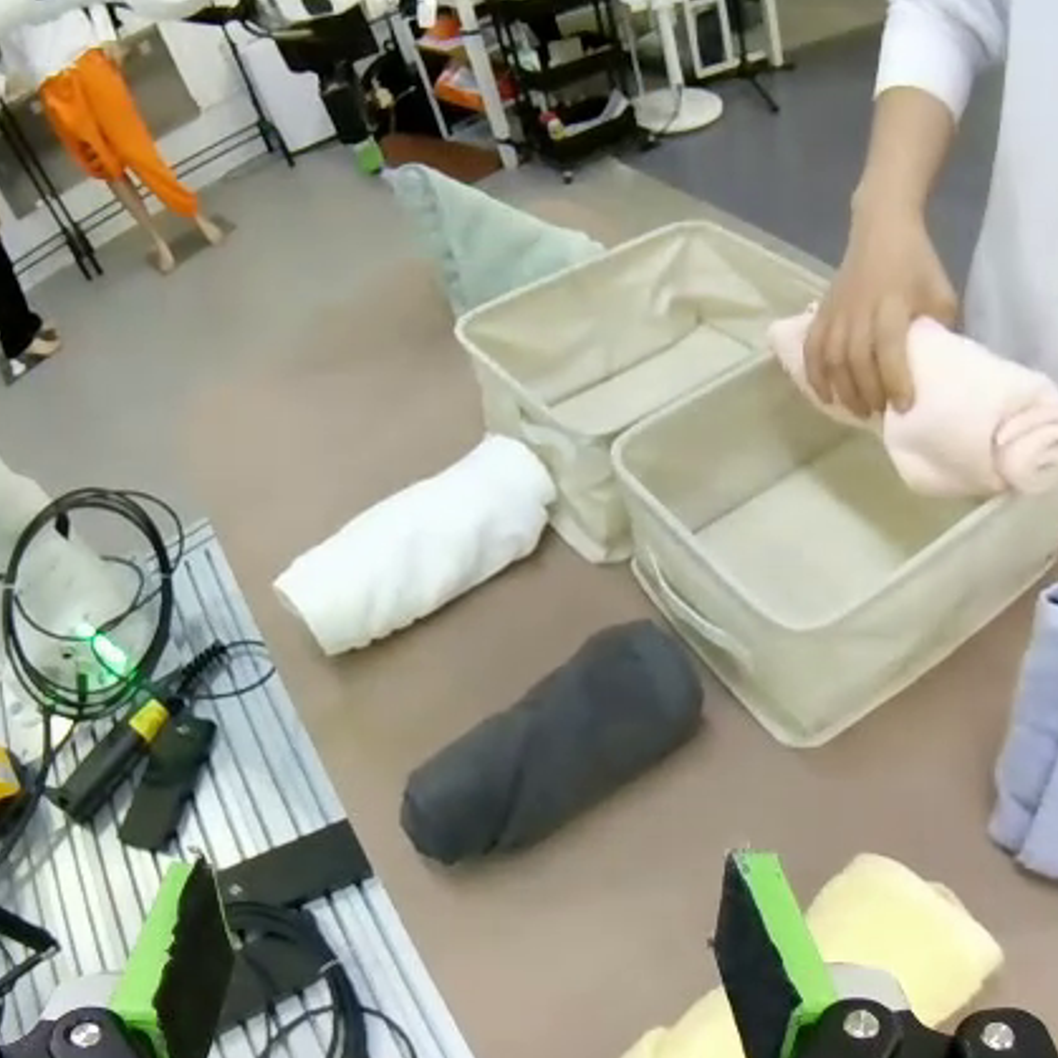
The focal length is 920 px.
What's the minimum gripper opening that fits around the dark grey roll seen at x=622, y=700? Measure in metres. Approximately 0.082 m.
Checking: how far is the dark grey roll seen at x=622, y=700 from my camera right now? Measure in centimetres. About 57.7 cm.
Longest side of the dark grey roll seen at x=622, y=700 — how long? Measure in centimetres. Roughly 21.3 cm.
